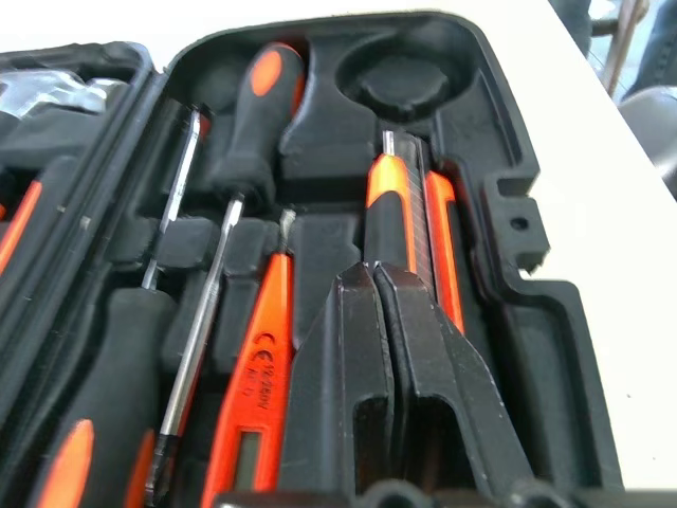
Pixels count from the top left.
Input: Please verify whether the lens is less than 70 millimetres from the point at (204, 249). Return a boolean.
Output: false
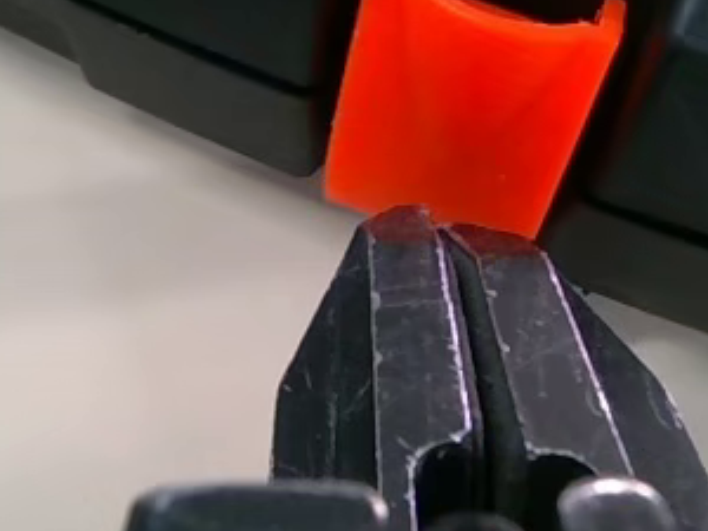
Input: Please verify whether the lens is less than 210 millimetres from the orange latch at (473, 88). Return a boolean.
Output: true
